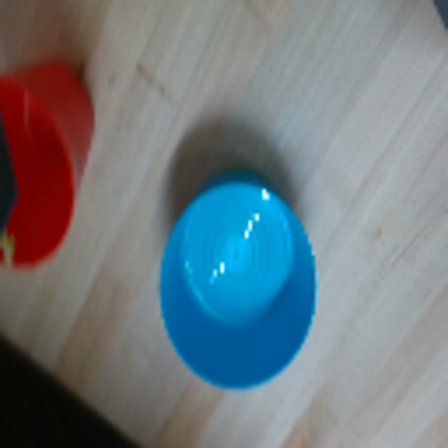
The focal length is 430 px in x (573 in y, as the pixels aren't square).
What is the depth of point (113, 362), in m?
0.408
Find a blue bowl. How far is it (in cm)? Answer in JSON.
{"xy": [239, 285], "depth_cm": 37.3}
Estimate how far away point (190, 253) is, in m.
0.367
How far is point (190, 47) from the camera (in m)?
0.328
